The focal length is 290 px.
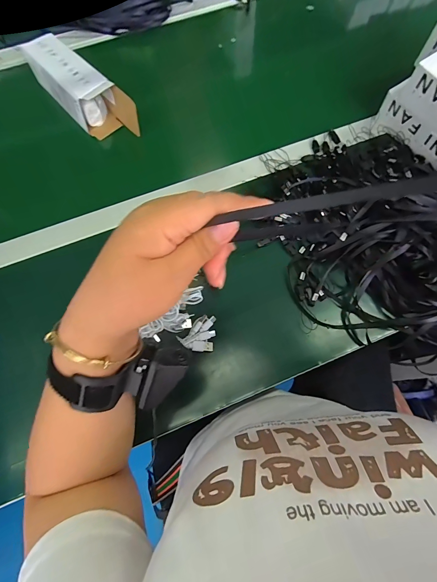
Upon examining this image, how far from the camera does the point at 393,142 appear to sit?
0.48 metres

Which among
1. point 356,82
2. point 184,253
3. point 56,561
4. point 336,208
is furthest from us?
point 356,82

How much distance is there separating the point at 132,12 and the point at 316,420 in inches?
31.58

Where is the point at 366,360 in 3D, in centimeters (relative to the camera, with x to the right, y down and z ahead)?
(28.7, 13.4, 57.0)

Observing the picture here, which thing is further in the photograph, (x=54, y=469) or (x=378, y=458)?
(x=54, y=469)

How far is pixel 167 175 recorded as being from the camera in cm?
115.9

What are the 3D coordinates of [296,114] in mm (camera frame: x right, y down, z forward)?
(265, -599, 998)

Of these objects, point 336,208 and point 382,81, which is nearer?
point 336,208

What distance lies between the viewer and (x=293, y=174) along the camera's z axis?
465 millimetres

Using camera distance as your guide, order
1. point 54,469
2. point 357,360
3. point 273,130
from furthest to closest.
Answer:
point 273,130 > point 357,360 > point 54,469

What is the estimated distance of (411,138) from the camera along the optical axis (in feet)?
1.53

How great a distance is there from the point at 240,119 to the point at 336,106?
0.31 meters

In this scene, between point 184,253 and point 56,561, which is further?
point 56,561

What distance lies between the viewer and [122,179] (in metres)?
1.11

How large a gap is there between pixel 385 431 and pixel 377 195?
33.9 cm

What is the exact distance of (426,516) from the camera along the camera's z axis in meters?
0.17

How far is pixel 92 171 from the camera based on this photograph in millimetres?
1052

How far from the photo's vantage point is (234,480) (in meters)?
0.20

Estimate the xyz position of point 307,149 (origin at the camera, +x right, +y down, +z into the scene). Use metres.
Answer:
(0.147, -0.234, 0.487)

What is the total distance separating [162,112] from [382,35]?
2.283ft

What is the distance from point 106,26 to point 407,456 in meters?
0.84

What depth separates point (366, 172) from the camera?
0.45 m

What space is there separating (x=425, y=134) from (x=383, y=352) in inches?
15.37
